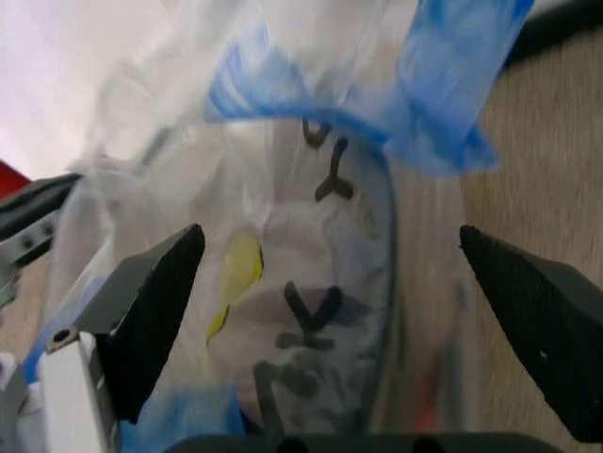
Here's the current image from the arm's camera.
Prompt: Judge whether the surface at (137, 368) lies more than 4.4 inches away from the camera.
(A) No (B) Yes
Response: A

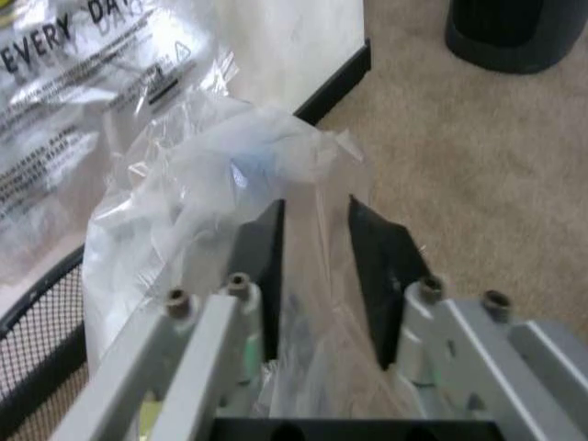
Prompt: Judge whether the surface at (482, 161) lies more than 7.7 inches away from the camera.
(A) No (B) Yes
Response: B

